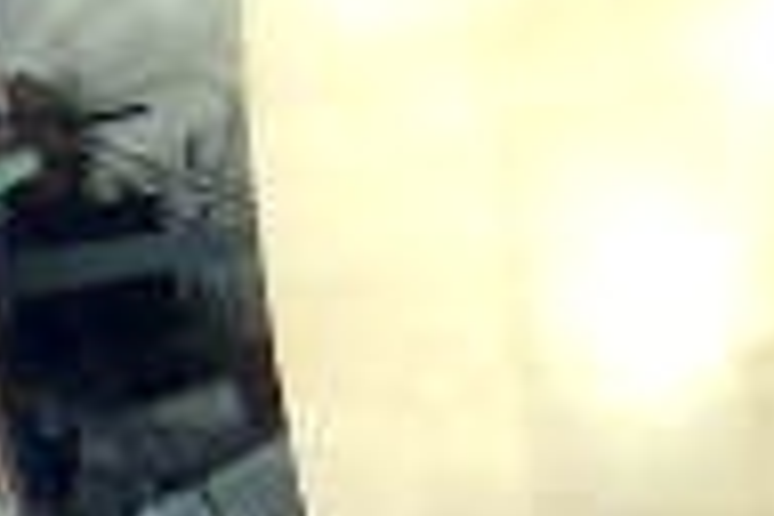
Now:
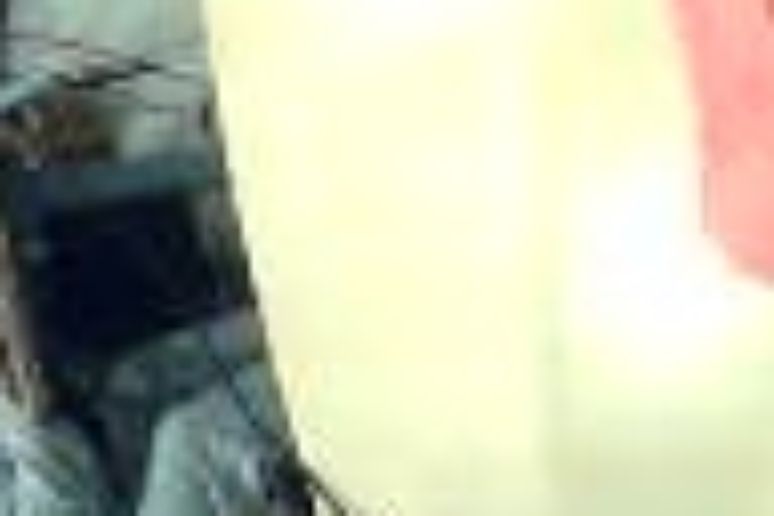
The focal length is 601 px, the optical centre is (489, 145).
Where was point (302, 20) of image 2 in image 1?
[415, 394]
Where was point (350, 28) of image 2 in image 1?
[484, 441]
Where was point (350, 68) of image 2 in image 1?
[478, 478]
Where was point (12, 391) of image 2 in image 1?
out of view
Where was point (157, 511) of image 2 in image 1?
out of view
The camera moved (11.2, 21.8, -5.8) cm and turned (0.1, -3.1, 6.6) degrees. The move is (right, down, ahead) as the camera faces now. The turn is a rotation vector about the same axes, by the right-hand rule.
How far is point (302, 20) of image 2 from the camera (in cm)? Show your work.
In image 1: (415, 394)
Lens distortion: too large to triangulate
Estimated depth: about 36.9 cm
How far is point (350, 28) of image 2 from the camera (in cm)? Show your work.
In image 1: (484, 441)
Lens distortion: too large to triangulate
Estimated depth: about 34.4 cm
